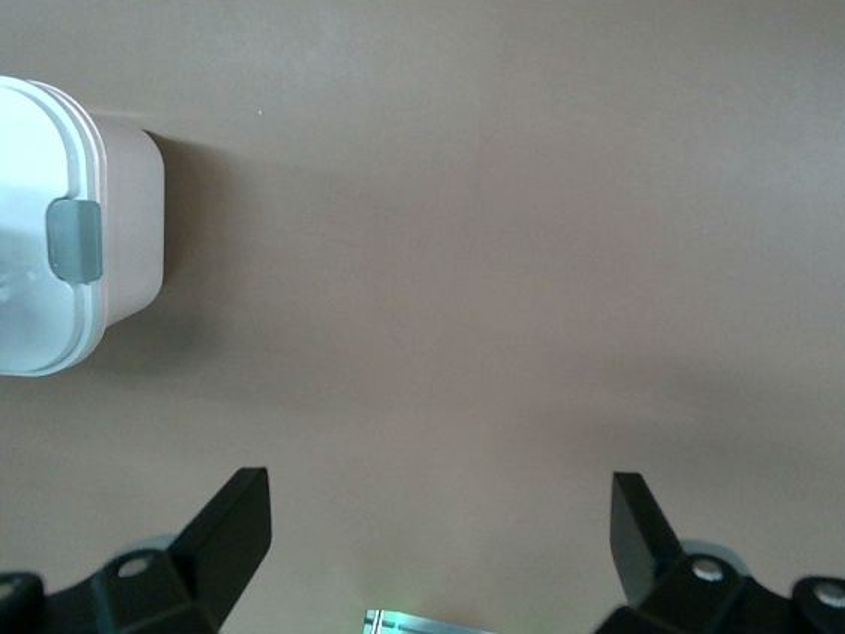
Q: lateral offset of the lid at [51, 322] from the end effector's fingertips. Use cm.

33.1 cm left, more or less.

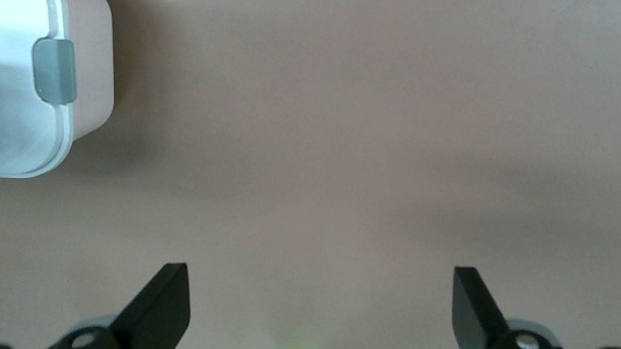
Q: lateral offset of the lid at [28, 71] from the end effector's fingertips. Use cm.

30.9 cm left, more or less.

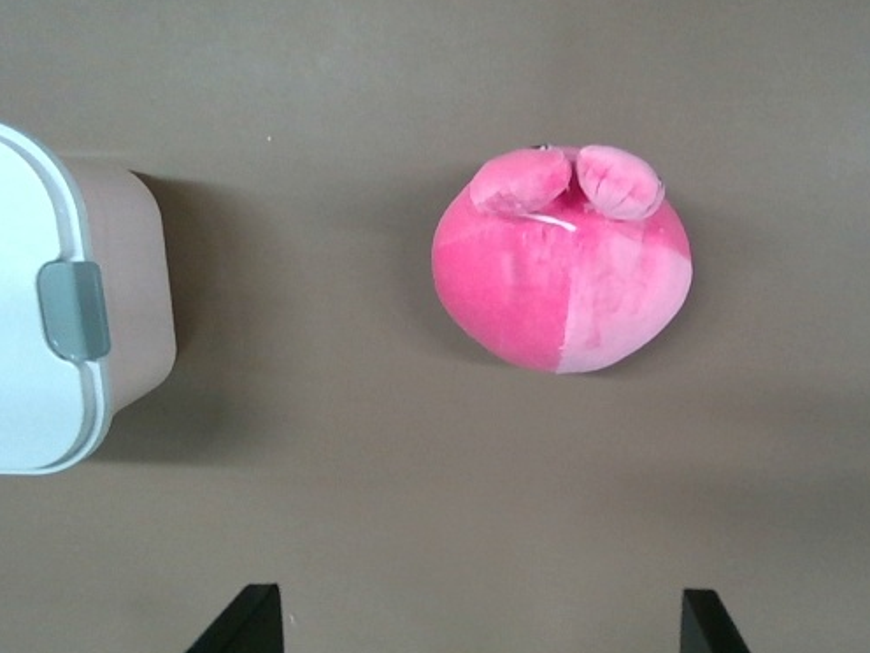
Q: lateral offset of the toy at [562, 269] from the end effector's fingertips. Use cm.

3.1 cm right, more or less.

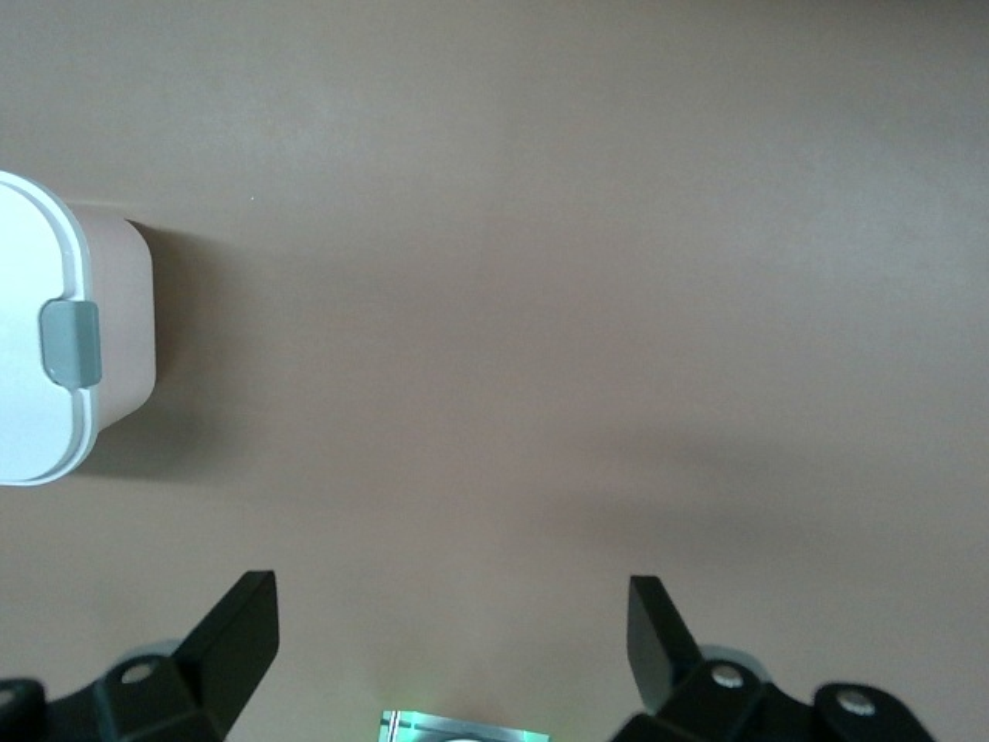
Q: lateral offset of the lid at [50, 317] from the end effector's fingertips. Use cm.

30.9 cm left, more or less.

